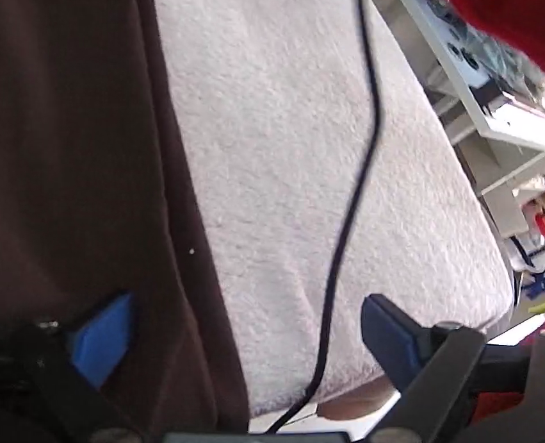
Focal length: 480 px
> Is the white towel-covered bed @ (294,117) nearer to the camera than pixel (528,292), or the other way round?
The white towel-covered bed @ (294,117)
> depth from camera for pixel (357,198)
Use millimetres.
About 260 mm
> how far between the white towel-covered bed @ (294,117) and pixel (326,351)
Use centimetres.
About 13.2 cm
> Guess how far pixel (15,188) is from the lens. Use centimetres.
About 13.8 cm
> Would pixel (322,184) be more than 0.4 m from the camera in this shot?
No
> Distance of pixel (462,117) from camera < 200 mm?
No
